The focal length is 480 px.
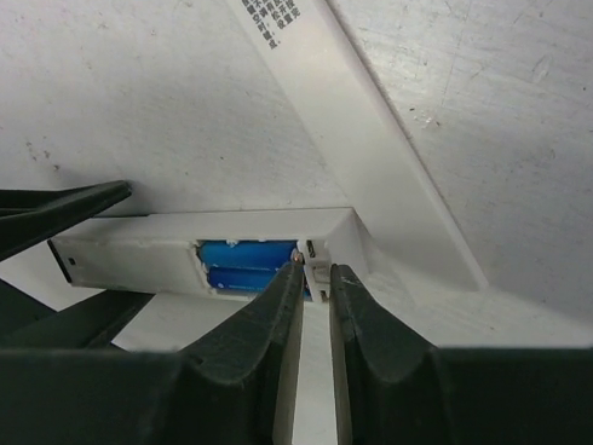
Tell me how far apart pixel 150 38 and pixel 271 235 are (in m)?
0.08

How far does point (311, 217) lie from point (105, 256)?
10.0cm

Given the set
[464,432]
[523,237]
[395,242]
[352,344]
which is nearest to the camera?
[464,432]

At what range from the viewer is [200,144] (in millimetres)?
185

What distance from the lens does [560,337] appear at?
5.89 inches

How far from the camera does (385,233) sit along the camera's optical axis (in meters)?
0.16

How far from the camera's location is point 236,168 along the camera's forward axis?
0.18 m

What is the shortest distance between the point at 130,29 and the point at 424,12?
0.11 m

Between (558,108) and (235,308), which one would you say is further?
(235,308)

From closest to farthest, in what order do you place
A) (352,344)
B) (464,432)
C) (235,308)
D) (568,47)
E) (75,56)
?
1. (464,432)
2. (352,344)
3. (568,47)
4. (75,56)
5. (235,308)

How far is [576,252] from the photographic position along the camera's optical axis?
13.4 centimetres

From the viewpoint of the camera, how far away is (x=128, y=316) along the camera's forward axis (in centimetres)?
21.2

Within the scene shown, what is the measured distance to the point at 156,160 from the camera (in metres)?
0.20

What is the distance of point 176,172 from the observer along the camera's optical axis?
19.9 centimetres

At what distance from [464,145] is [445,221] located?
2.6cm

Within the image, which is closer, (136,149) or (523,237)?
(523,237)

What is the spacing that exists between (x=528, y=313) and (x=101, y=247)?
0.17 meters

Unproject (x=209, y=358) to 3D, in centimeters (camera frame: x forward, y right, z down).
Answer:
(7.5, -1.3, 2.1)

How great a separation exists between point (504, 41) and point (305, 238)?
81 mm

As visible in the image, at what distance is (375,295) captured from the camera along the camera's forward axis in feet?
0.59

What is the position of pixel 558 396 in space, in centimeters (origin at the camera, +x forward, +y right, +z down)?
(3.1, 1.8, 1.2)

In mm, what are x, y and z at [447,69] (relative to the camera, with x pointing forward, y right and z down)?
(128, 42, -42)

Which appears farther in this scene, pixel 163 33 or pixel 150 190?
pixel 150 190
